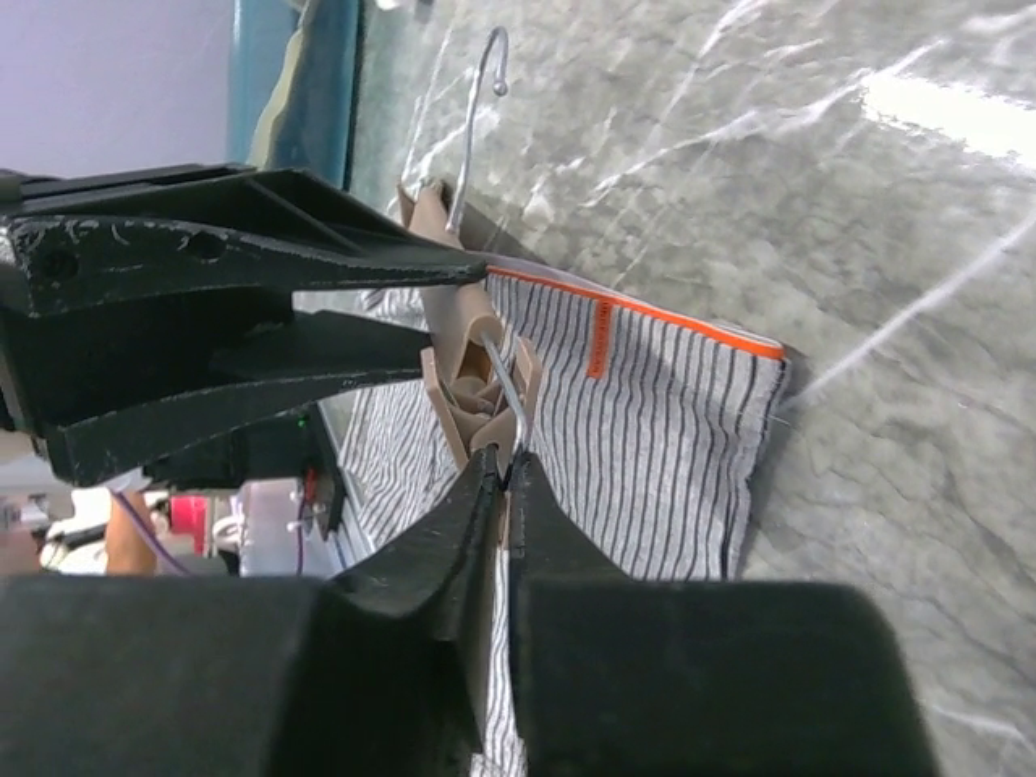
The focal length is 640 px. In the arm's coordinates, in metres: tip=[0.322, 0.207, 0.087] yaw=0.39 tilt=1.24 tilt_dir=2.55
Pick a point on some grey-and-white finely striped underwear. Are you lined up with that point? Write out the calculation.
Grey-and-white finely striped underwear: at (656, 397)
Spot straight below the gripper: (734, 451)
Gap right in the picture ≈ -0.032 m
Gap up in the picture ≈ 0.016 m
Picture right, in the arm's axes = (cos(yaw), sin(yaw)) = (cos(0.39), sin(0.39)) = (0.925, 0.380)
Picture up, in the arm's axes = (-sin(yaw), cos(yaw)) = (-0.380, 0.925)
Move = gap right × picture right + gap up × picture up = -0.032 × (0.925, 0.380) + 0.016 × (-0.380, 0.925) = (-0.036, 0.003) m
Goal = tip + move = (0.322, 0.207) + (-0.036, 0.003) = (0.286, 0.210) m
Distance to move = √((-0.036)² + 0.003²) = 0.036 m
Lined up (within 0.02 m)? 0.036 ≥ 0.02, so no
